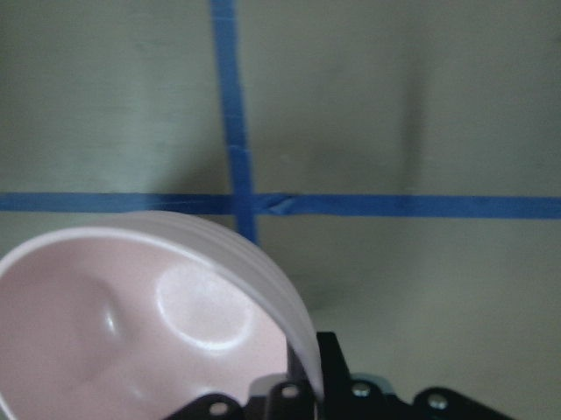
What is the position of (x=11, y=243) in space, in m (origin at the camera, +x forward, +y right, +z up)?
(0.204, -0.136, -0.016)

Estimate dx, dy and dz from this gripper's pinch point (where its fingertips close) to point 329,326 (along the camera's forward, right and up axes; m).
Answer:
(0.040, 0.011, 0.001)

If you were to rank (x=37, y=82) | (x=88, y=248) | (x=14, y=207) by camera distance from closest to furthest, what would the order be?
(x=88, y=248) → (x=37, y=82) → (x=14, y=207)

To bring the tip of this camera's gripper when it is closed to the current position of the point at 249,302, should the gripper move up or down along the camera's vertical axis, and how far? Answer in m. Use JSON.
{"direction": "up", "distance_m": 0.019}

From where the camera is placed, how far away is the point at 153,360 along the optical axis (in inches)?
7.12

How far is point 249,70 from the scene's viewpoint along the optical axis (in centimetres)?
16.1

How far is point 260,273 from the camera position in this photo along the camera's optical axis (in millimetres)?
128

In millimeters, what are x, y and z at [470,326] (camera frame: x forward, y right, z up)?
(190, 88, -54)

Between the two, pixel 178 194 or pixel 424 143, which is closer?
pixel 424 143

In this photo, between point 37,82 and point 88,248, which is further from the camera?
point 37,82

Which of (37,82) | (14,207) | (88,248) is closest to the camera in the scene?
(88,248)

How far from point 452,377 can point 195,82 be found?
18.5 cm

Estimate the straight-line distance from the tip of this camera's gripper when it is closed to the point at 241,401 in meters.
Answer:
0.044

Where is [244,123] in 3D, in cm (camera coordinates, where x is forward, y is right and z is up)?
(16.9, -1.5, 3.6)

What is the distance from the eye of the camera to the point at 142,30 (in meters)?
0.160

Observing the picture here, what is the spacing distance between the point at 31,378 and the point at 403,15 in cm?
18.8

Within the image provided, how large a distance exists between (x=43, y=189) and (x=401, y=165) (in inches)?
6.44

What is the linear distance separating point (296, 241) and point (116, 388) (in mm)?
99

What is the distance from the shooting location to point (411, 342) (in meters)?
0.198

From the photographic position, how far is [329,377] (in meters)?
0.123

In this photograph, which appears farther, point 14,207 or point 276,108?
point 14,207

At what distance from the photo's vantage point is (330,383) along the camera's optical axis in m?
0.119

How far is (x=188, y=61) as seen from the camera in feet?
0.533

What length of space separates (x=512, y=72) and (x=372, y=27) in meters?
0.055

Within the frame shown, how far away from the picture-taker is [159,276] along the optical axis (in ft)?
0.568

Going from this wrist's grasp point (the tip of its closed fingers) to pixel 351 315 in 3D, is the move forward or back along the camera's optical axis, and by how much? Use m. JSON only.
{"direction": "forward", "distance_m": 0.036}

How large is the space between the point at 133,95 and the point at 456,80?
12.9 cm
